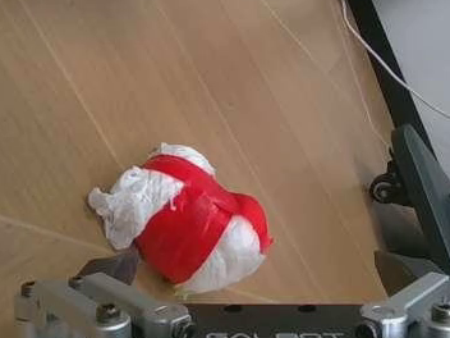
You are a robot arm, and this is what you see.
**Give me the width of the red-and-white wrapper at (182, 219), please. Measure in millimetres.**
approximately 52 millimetres

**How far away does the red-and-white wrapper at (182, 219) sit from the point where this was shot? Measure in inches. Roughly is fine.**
approximately 9 inches

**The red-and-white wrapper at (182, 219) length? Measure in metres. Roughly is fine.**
approximately 0.08 metres

